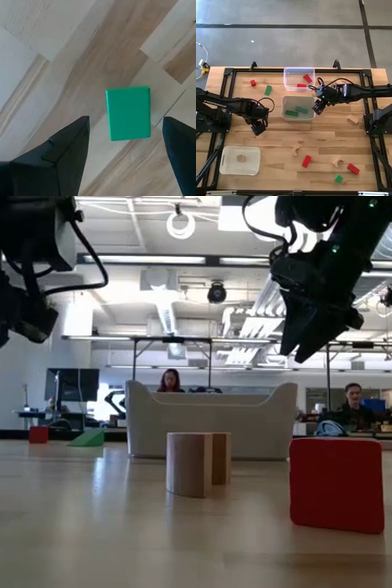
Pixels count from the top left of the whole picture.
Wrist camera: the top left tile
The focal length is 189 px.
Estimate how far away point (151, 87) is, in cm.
14.9
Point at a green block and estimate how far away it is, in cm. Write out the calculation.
Pixel: (127, 113)
Edge pixels: (107, 115), (150, 111)
Size in the image = sqrt((150 - 107)^2 + (115 - 111)^2) = 43 px
Physical size ≈ 3.0 cm
Distance = focal length * physical size / size in the image = 189 * 3.0 / 43 = 13.2 cm
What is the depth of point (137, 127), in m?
0.14
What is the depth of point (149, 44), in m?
0.14
